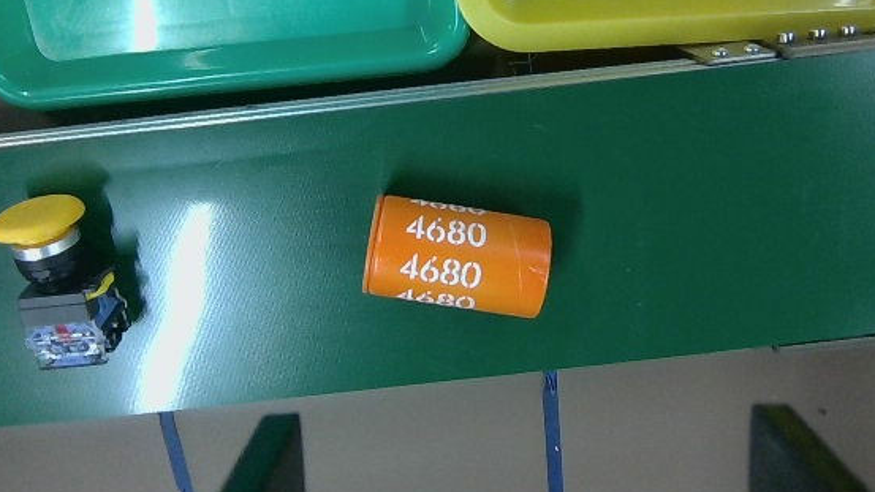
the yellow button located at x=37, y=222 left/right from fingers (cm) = 20.4 to the left
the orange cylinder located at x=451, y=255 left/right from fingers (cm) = 1.9 to the left
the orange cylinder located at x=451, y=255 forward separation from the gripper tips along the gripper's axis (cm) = 16.8
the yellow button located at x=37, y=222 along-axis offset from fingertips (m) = 0.168
